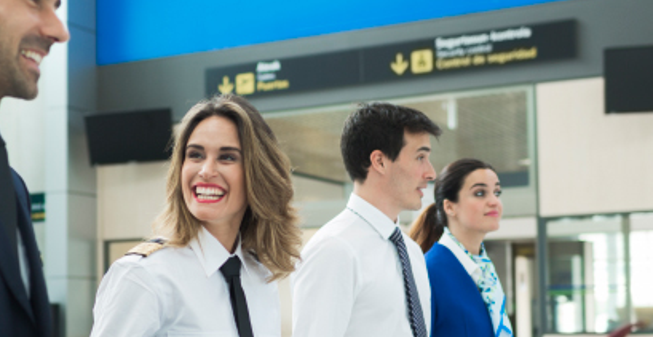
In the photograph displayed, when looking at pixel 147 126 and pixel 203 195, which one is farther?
pixel 147 126

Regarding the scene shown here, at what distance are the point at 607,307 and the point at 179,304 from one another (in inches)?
296

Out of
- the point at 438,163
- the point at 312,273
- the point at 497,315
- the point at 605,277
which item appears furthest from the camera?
the point at 438,163

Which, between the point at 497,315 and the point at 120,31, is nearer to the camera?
the point at 497,315

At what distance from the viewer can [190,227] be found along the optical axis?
2.24m

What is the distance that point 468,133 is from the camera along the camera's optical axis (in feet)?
35.5

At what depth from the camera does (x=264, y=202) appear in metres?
2.30

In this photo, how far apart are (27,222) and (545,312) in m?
8.25

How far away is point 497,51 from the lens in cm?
954

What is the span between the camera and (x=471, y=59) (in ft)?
31.6

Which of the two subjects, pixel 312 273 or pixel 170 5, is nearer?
pixel 312 273

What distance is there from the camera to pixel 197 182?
2.26 meters

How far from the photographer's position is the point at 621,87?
29.0 ft

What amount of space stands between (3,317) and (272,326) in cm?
109

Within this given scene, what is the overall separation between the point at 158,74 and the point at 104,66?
877 mm

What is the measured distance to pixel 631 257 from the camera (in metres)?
8.99

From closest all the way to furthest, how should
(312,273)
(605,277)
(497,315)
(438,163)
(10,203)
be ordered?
(10,203) < (312,273) < (497,315) < (605,277) < (438,163)

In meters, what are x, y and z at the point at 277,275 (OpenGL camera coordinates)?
(-0.12, -0.26, -2.35)

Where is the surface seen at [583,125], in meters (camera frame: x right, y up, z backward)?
(2.31, 0.39, -9.21)

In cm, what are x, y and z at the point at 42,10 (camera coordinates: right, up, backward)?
(-42, 23, -140)

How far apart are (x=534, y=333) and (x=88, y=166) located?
5423mm

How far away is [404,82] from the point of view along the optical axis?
9.97m

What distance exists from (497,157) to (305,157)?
2.25 m
